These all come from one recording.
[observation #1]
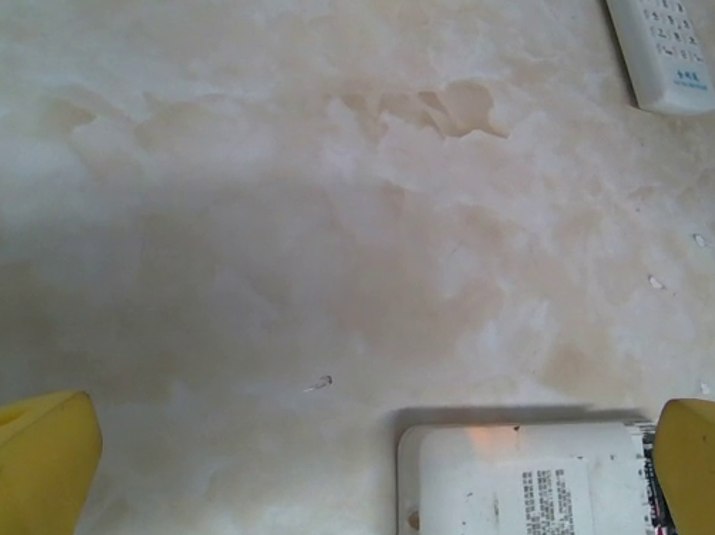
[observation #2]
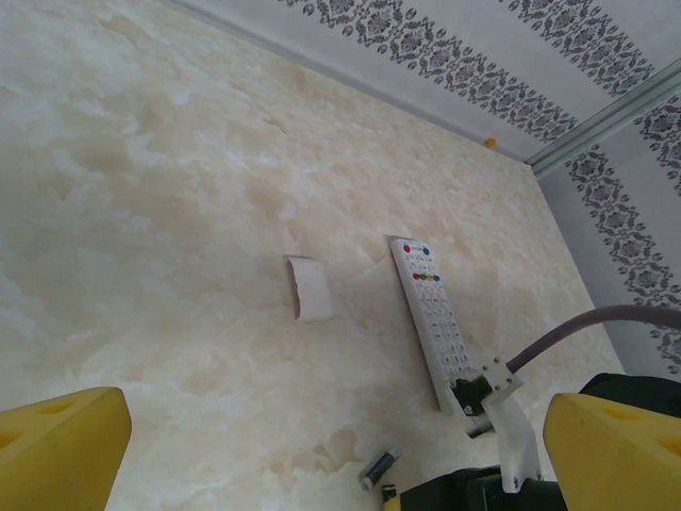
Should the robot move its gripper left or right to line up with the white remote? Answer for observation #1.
Right.
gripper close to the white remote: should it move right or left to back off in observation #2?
Left.
